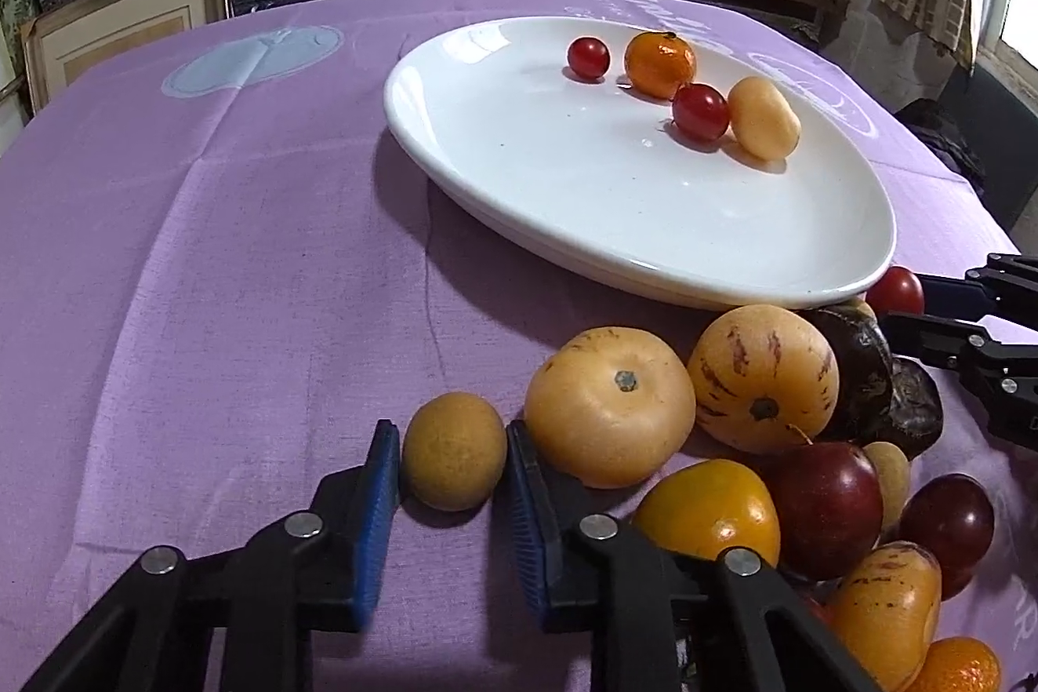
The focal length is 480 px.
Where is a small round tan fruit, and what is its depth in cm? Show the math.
Location: (456, 438)
Edges: (444, 511), (463, 392)
Size in the image = √((463 - 444)² + (511 - 392)²) = 121 px
True size ≈ 3.0 cm
Depth = focal length · true size / size in the image = 480 · 3.0 / 121 = 11.9 cm
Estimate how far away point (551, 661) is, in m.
0.093
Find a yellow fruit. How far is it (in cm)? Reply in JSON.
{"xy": [713, 505], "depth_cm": 8.5}
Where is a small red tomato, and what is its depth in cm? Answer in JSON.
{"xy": [700, 112], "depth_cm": 21.0}
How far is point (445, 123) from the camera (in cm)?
21.4
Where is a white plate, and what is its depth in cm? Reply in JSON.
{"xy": [582, 173], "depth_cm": 20.4}
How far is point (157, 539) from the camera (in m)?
0.110
